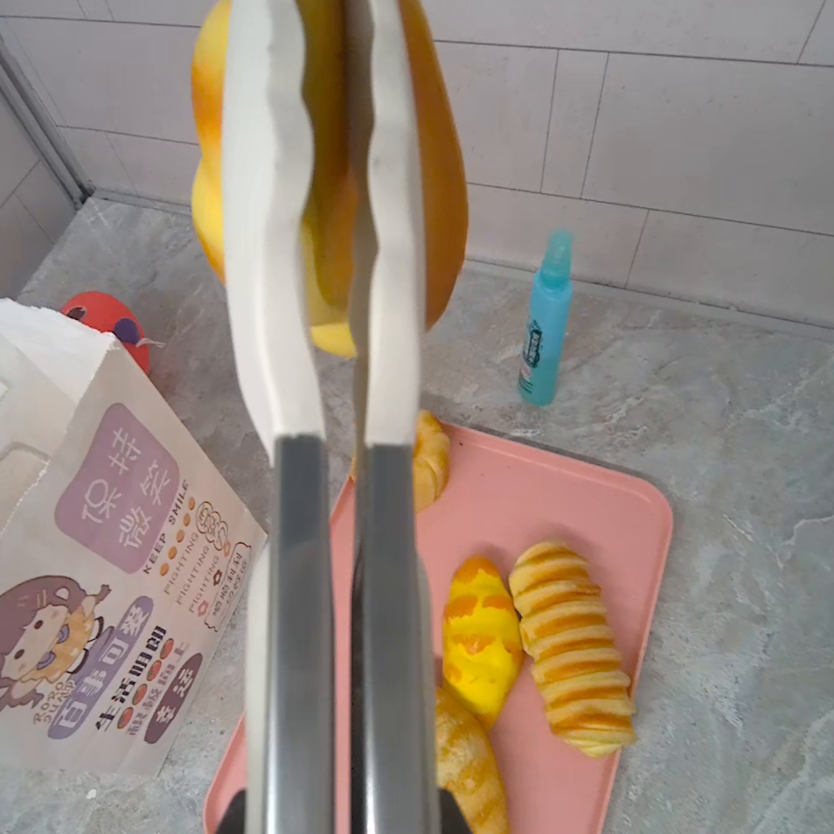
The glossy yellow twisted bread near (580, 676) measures 5.9 centimeters across.
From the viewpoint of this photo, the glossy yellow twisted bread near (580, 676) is 40.0 centimeters away.
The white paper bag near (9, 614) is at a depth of 28.8 centimeters.
